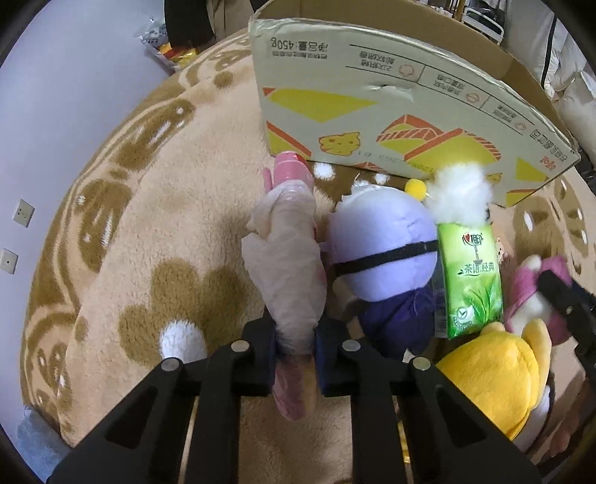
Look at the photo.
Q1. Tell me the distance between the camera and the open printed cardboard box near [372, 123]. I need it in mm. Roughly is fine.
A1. Approximately 117 millimetres.

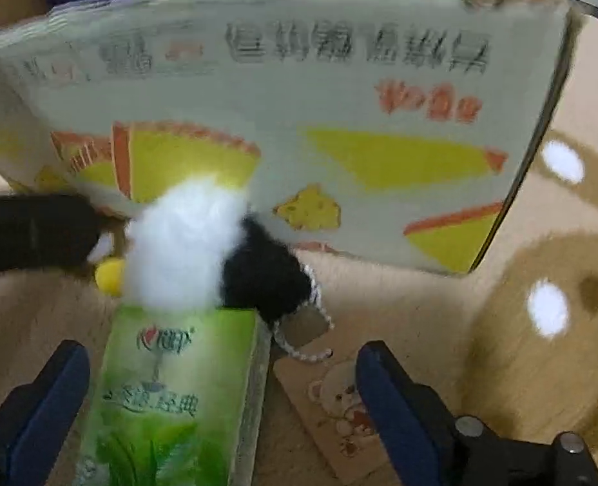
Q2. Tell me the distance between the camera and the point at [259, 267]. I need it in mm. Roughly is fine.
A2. Approximately 127 millimetres.

